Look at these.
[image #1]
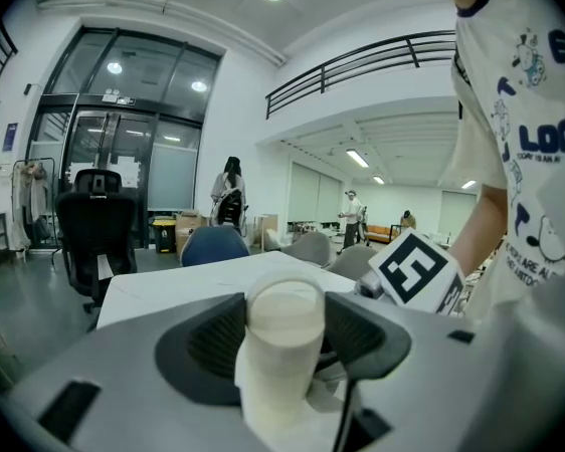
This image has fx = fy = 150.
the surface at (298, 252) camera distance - 1.3m
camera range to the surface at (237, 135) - 2.8m
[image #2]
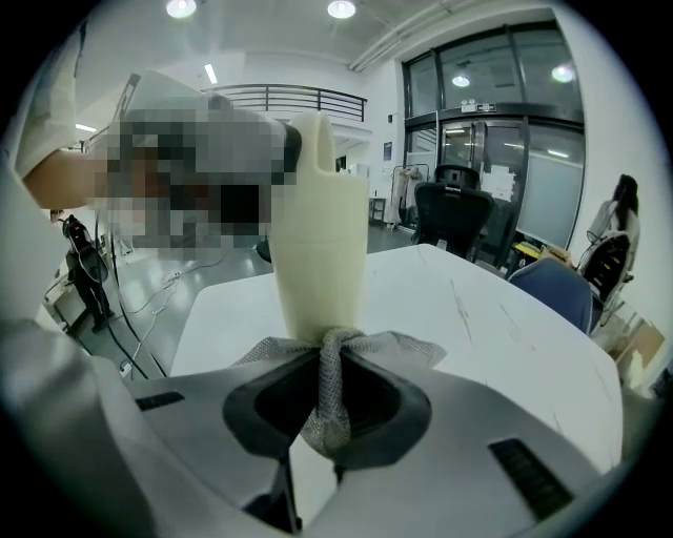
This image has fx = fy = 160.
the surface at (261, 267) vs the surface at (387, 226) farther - the surface at (387, 226)
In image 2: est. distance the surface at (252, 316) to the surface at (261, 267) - 2.0m
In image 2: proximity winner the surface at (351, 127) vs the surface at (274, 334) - the surface at (274, 334)
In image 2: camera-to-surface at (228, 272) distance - 2.0m
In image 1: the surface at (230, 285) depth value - 0.4m
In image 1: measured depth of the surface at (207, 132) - 2.4m
